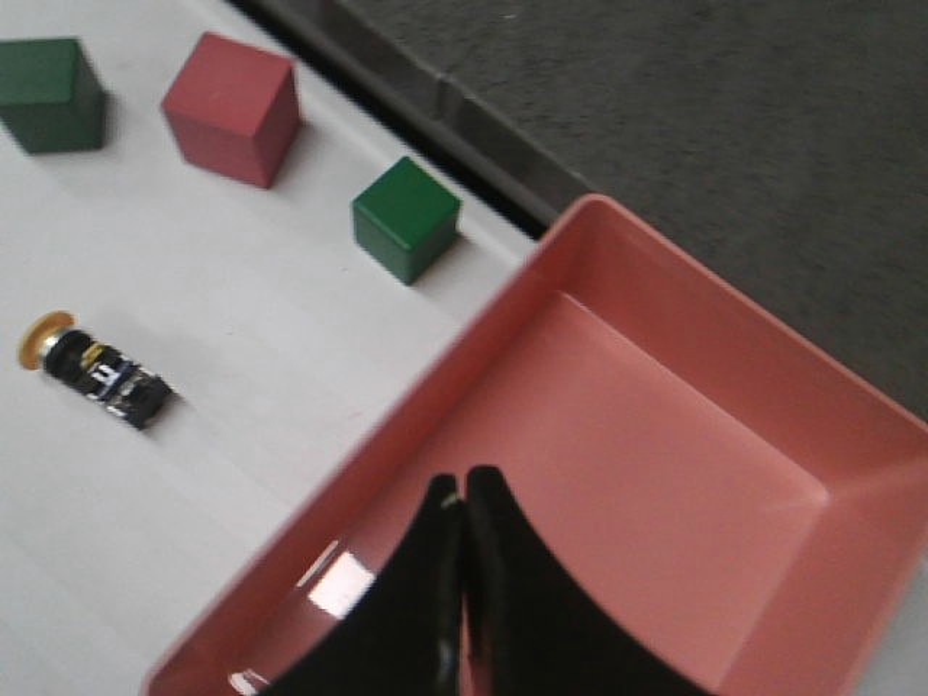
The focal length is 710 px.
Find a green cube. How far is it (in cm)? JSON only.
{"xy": [403, 213], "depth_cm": 42.5}
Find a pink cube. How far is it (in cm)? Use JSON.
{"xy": [229, 108], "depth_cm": 42.4}
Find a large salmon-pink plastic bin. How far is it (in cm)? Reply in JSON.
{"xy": [730, 489], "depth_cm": 43.5}
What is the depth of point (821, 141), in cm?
42.3
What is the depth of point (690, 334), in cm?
40.9
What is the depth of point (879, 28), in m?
0.46
